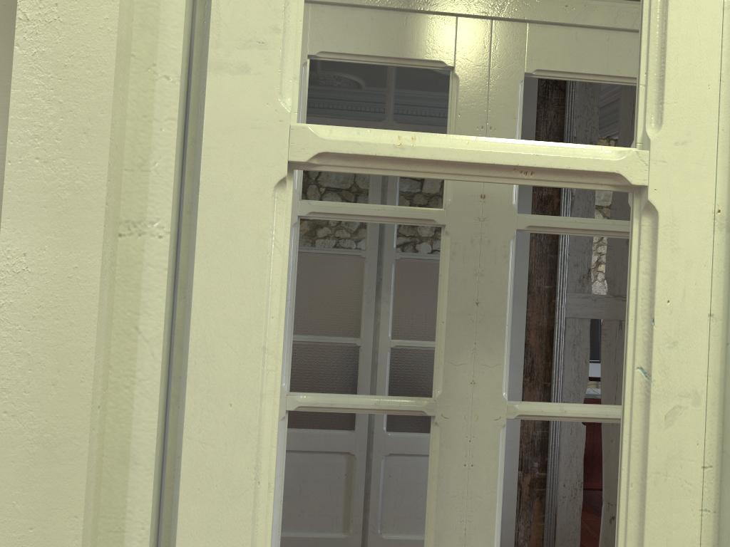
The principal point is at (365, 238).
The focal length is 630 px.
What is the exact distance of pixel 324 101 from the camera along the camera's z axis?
2964 mm

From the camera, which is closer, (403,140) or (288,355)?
(403,140)

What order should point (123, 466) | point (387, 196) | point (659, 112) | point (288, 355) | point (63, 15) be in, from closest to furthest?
point (63, 15) < point (123, 466) < point (659, 112) < point (288, 355) < point (387, 196)

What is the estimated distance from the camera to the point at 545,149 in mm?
597

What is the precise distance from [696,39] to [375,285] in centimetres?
239

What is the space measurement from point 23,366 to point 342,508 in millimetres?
2686

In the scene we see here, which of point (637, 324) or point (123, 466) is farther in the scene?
point (637, 324)

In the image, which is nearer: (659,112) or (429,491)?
(659,112)

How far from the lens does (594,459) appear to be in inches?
171

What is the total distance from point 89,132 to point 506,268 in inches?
43.4

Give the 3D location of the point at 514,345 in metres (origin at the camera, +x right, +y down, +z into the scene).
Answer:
(0.71, 0.51, 3.01)

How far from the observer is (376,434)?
115 inches

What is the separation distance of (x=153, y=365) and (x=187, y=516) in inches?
5.3

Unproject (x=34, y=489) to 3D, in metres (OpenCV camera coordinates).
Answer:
(-0.27, 0.20, 0.51)

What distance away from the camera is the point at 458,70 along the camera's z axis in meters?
1.46

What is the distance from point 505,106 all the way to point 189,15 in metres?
1.01

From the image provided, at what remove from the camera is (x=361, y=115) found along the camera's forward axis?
9.76 feet

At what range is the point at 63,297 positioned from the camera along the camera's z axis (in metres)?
0.51

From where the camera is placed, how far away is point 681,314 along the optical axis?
595 millimetres

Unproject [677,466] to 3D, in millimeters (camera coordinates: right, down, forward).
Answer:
(293, 214, 592)

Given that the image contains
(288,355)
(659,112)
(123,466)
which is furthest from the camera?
(288,355)

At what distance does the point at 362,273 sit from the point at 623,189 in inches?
93.5

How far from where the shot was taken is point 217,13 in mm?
567
